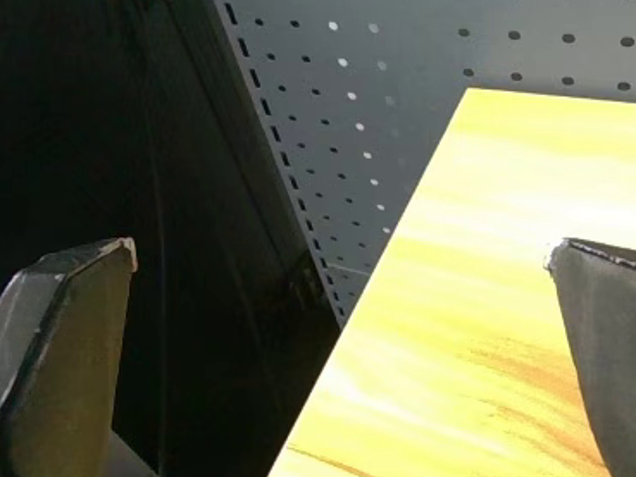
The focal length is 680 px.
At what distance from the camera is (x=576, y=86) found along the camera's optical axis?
35.7 cm

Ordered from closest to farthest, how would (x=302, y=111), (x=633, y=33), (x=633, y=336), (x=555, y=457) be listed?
1. (x=633, y=336)
2. (x=555, y=457)
3. (x=633, y=33)
4. (x=302, y=111)

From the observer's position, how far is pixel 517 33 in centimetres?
35.6

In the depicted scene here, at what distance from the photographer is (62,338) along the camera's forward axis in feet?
0.24

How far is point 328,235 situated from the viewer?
2.106ft

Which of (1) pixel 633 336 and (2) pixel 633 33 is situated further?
(2) pixel 633 33

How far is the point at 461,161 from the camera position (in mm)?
351

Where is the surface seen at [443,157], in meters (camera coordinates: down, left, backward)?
(-0.043, -0.065, -0.358)

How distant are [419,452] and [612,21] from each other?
0.718ft

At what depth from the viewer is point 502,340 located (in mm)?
271

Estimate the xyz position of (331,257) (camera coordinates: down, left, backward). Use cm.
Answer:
(1.8, -1.3, -67.4)

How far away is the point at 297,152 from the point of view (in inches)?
22.30

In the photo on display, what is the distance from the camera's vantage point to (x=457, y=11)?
36.6cm

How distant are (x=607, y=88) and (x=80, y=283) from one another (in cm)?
33.1

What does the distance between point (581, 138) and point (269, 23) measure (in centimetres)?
22.7

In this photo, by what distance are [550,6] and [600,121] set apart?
62mm

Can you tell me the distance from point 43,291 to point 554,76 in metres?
0.34

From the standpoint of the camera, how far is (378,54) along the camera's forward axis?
42.6cm

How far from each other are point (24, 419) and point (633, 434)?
7.0 centimetres

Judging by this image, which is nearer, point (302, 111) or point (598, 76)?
point (598, 76)

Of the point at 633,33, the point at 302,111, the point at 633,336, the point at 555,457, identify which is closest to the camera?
the point at 633,336

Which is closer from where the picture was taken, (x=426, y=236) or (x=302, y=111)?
(x=426, y=236)

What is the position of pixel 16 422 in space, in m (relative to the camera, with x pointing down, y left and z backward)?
(0.017, 0.028, -0.063)
